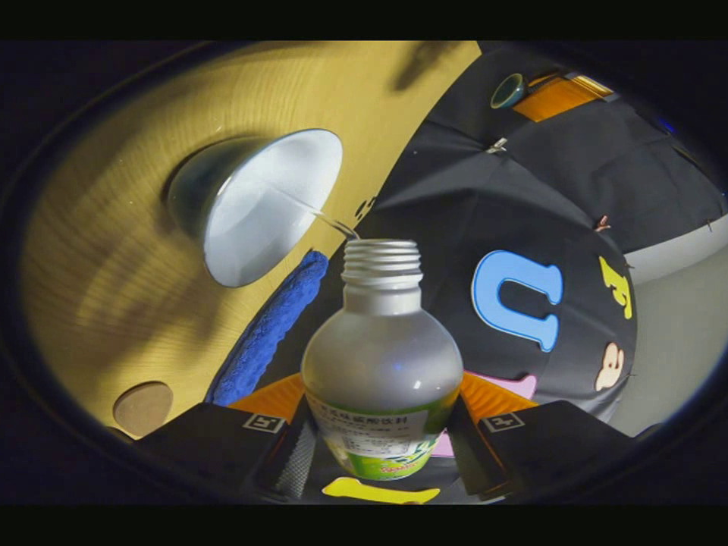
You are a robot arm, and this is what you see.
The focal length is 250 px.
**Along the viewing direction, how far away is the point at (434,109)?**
493 mm

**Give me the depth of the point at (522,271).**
567 mm

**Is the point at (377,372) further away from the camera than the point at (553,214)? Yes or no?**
no

